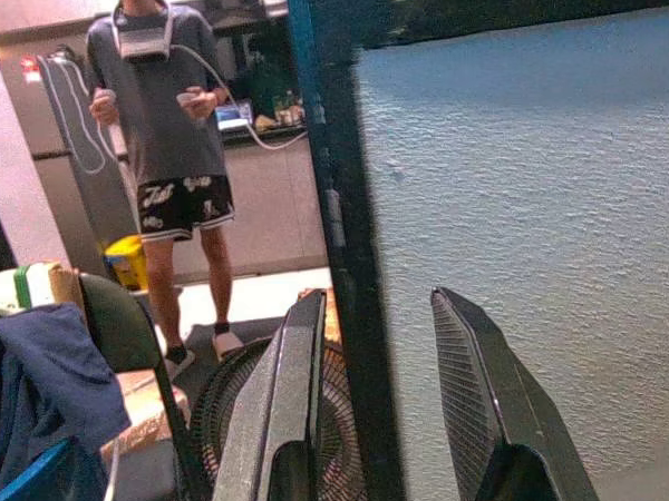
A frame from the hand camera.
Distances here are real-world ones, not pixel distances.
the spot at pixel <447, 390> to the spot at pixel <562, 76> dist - 8.7 in
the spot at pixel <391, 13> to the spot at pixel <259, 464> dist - 9.2 in
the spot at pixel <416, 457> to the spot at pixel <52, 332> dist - 14.9 in
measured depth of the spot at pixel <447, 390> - 3.8 in
